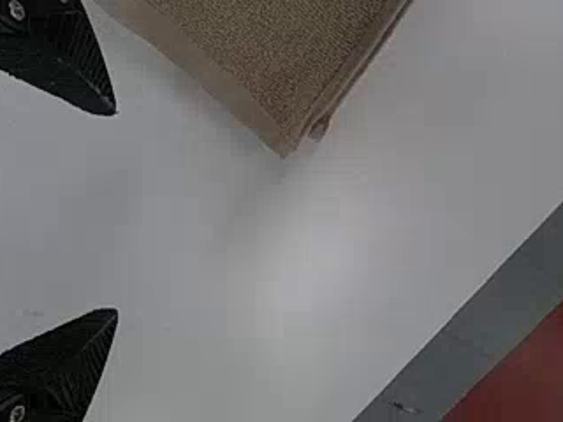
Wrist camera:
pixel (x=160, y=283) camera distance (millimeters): 280
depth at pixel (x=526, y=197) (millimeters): 324
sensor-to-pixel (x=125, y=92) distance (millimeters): 221
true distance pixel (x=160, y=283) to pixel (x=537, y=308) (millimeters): 1890
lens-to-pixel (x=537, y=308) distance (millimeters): 1691
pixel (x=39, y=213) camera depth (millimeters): 238
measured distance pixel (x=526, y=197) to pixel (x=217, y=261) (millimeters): 260
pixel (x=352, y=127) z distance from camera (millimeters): 263
